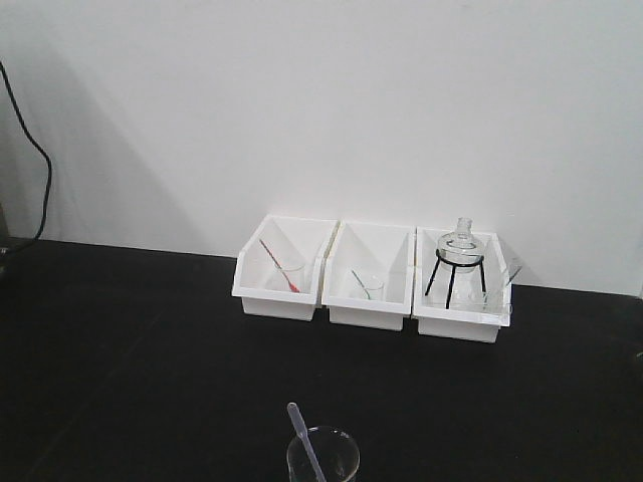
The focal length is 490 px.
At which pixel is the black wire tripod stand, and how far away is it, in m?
(449, 290), 0.983 m
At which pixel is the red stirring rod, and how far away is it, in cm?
(293, 288), 99.2 cm
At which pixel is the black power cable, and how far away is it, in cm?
(47, 188), 113.8 cm
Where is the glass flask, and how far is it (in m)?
(462, 248), 0.847 m
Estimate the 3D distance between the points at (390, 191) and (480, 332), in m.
0.325
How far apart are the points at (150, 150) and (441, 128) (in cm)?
61.0
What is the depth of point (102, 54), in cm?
99.7
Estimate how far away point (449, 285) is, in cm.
100.6
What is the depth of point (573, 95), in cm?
86.7
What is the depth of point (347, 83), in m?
0.928
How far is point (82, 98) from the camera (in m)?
1.044
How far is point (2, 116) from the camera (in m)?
1.079
